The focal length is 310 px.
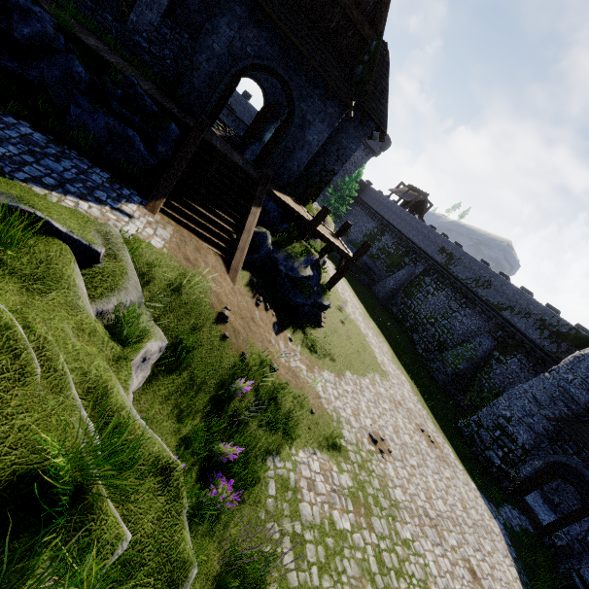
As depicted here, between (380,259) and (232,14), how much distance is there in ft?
115

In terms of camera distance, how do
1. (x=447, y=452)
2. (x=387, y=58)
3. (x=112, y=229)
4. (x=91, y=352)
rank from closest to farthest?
(x=91, y=352) < (x=112, y=229) < (x=447, y=452) < (x=387, y=58)

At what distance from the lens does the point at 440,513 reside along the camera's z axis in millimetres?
11381

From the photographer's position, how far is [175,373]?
7124 millimetres

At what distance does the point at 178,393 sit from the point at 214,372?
115 centimetres

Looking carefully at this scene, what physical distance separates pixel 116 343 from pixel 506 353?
2901cm

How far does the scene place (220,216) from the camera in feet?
36.5

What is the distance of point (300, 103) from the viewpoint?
46.1 feet

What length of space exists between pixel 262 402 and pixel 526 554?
15910 mm

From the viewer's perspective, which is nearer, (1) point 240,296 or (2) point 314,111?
(1) point 240,296

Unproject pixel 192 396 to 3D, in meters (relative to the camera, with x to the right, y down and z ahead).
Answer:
(-2.36, 2.38, 7.29)

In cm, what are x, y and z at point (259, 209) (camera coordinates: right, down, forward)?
(-135, -329, 1211)

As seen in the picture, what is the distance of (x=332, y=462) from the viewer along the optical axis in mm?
9471

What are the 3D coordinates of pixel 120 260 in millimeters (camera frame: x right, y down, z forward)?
(-3390, -648, 6116)

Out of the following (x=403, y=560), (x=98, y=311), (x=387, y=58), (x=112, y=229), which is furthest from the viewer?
(x=387, y=58)

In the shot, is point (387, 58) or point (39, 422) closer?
point (39, 422)

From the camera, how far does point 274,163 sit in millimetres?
15233

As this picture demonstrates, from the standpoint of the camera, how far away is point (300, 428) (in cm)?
969

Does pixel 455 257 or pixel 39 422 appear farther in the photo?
pixel 455 257

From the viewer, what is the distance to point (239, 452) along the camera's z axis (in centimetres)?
724

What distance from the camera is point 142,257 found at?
7256 mm

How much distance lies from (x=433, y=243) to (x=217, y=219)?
32.2 meters

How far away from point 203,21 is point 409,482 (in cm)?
2132
